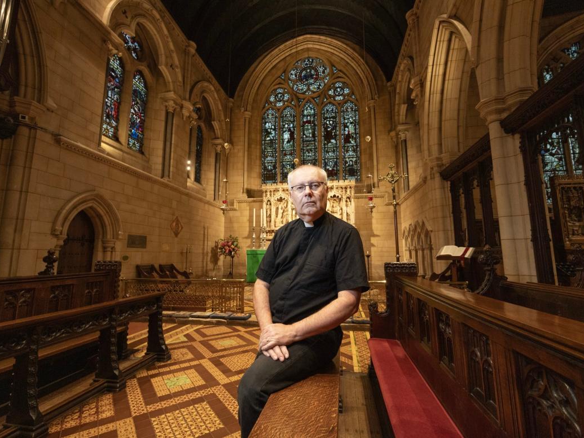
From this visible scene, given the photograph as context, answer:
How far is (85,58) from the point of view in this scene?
6.06m

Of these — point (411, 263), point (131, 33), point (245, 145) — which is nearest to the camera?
point (411, 263)

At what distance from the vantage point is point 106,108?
24.1 ft

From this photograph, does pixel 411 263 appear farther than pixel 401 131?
No

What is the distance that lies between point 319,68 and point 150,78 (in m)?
8.74

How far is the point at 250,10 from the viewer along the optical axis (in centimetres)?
1208

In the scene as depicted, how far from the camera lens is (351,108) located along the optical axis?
13652 mm

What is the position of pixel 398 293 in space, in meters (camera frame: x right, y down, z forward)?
(1.09, 0.76, 2.79)

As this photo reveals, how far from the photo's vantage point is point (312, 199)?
4.79 ft

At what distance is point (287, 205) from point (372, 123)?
5574mm

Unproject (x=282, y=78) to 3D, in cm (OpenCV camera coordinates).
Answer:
(-51, -737, 1436)

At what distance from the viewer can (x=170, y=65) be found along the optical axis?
362 inches

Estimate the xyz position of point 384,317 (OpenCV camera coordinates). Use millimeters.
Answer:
(979, 1041, 2897)

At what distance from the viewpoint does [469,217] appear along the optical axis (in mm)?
6295

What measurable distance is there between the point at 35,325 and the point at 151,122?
27.0 feet

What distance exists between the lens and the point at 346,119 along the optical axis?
535 inches

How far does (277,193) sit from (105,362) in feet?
30.6

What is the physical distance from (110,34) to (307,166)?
792 cm

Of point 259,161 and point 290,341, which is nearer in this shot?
point 290,341

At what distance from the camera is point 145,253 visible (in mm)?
7510

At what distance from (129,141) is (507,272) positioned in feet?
31.3

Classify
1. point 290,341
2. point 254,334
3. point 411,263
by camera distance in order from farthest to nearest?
point 254,334 → point 411,263 → point 290,341

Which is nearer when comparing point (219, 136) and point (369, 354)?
point (369, 354)
